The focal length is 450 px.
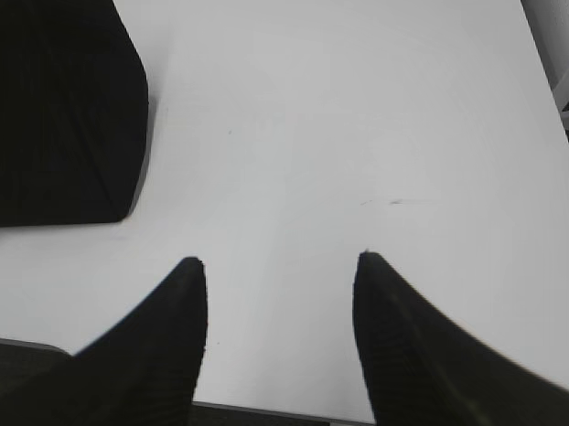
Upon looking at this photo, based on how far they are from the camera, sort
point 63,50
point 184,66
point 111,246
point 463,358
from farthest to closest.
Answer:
point 184,66, point 111,246, point 63,50, point 463,358

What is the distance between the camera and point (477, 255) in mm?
367

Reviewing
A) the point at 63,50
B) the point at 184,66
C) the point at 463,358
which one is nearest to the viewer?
the point at 463,358

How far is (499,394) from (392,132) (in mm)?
389

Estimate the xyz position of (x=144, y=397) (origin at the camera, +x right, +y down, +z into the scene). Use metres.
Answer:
(-0.021, 0.028, 0.069)

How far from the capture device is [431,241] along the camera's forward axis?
37.1 cm

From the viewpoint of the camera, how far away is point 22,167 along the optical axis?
30.7 centimetres

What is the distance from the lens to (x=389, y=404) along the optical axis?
0.094 m

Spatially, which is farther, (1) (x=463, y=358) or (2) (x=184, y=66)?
(2) (x=184, y=66)

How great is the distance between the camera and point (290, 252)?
361mm

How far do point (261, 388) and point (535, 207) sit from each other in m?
0.279

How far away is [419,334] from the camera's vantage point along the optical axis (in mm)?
81

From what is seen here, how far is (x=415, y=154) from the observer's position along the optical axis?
1.370ft

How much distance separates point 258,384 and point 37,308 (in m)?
0.168

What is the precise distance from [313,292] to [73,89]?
215 mm

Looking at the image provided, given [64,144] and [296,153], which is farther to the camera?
[296,153]

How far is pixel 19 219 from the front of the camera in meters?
0.344

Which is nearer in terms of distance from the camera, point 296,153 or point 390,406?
point 390,406

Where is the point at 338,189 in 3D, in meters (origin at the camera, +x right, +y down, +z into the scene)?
(0.048, -0.021, 0.394)

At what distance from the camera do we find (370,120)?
43.7 cm

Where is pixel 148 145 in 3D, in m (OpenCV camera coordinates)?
(-0.124, -0.061, 0.410)

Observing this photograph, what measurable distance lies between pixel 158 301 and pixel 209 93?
38.3 cm
